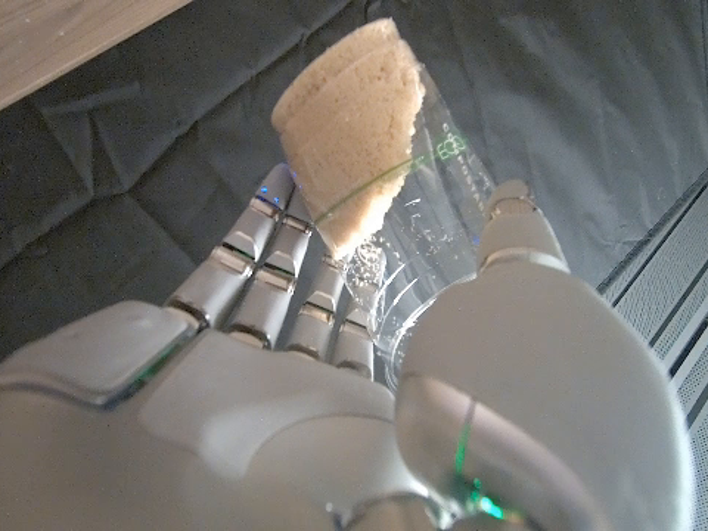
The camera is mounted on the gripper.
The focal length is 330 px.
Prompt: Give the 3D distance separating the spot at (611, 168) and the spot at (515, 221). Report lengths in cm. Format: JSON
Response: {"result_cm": 90.1}

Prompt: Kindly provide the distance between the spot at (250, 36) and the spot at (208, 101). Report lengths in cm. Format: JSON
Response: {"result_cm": 8.9}

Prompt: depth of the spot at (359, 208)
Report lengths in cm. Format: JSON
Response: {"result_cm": 10.5}

